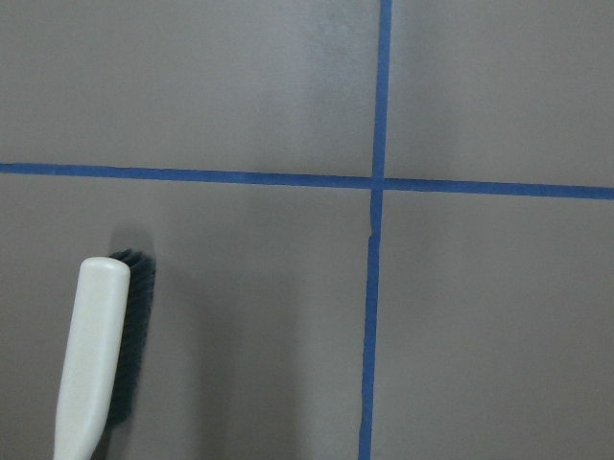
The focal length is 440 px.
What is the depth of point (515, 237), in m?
0.368
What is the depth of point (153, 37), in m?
0.398
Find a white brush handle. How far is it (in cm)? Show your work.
Pixel: (97, 323)
Edge pixels: (66, 356), (116, 364)
Span in the image = √((116 − 66)² + (364 − 356)²) = 51 px
Physical span ≈ 3.7 cm
Depth = focal length × physical span / span in the image = 440 × 3.7 / 51 = 31.9 cm
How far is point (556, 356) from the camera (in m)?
0.361
